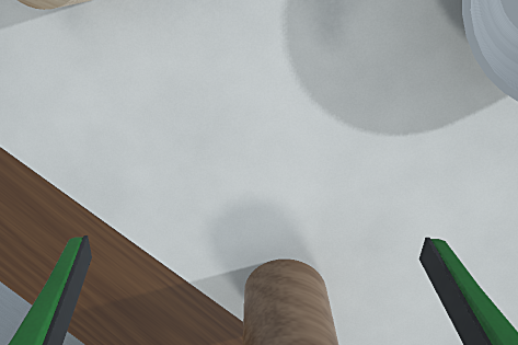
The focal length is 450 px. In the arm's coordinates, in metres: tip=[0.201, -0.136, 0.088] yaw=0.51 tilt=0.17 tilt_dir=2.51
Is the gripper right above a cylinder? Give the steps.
Cylinder: at (289, 337)
Going straight down, the gripper lands at: (254, 133)
Error right in the picture ≈ 0.017 m
Error up in the picture ≈ -0.074 m
Picture right, in the arm's axes = (cos(yaw), sin(yaw)) = (cos(0.51), sin(0.51)) = (0.873, 0.488)
Picture up, in the arm's axes = (-sin(yaw), cos(yaw)) = (-0.488, 0.873)
Move = error right * picture right + error up * picture up = 0.017 * (0.873, 0.488) + (-0.074) * (-0.488, 0.873) = (0.051, -0.056) m
Target = tip + move = (0.201, -0.136) + (0.051, -0.056) = (0.252, -0.192) m
Length of the move = sqrt(0.051^2 + (-0.056)^2) = 0.076 m
Lined up (within 0.02 m)? 0.076 >= 0.02, so no
